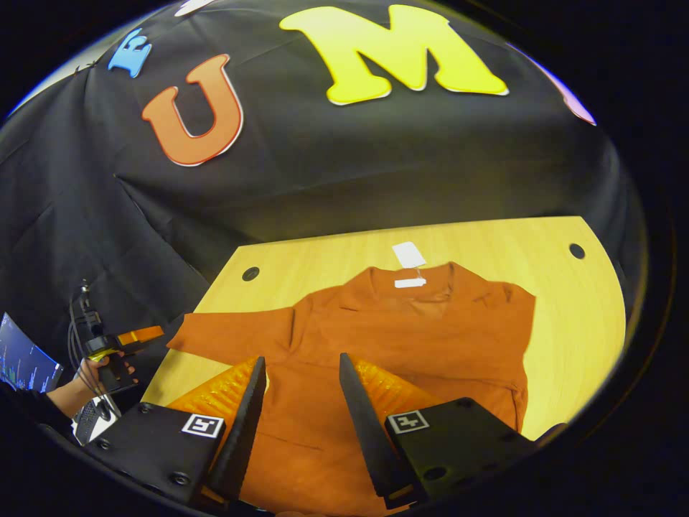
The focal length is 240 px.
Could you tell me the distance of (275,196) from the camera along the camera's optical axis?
20.24 inches

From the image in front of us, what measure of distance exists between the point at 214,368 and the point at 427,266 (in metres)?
0.493

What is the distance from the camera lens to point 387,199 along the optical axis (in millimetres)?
498

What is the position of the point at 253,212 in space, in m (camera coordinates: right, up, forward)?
(-0.237, 0.140, 0.567)

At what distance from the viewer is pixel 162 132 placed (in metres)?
0.347

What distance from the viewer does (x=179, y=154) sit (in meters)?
0.404

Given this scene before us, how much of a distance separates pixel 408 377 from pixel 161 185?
765mm

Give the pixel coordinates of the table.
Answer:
(578, 316)

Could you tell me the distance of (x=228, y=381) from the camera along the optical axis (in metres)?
0.097

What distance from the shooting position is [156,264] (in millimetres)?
607

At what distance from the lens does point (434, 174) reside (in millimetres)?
423

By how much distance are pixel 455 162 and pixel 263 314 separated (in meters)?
0.535

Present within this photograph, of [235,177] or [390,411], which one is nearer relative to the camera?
[390,411]

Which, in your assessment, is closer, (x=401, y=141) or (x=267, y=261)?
(x=401, y=141)

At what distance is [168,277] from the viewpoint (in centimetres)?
65.5

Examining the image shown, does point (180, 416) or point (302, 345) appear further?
point (302, 345)

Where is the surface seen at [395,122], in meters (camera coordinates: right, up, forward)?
(0.108, 0.278, 0.346)

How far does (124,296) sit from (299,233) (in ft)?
2.307
